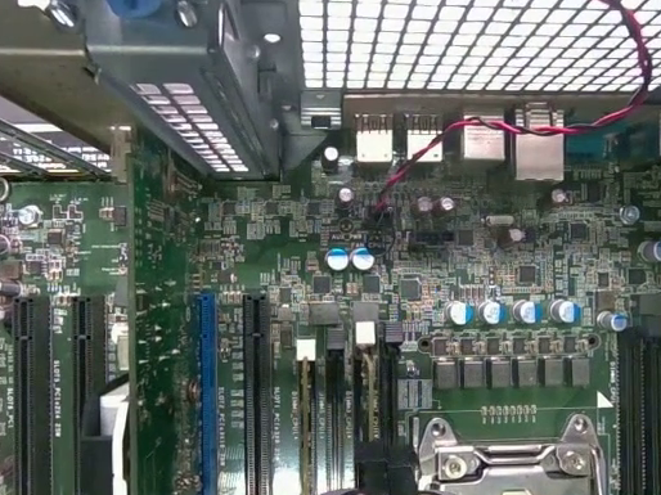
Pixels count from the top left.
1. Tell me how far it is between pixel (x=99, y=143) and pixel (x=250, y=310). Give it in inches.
About 3.0 in
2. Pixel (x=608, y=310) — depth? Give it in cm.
About 19.3 cm
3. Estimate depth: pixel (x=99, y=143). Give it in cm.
About 13.9 cm
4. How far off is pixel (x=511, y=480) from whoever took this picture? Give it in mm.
About 184 mm
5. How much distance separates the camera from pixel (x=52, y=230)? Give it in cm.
About 19.4 cm
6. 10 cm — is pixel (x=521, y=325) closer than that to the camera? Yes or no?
No
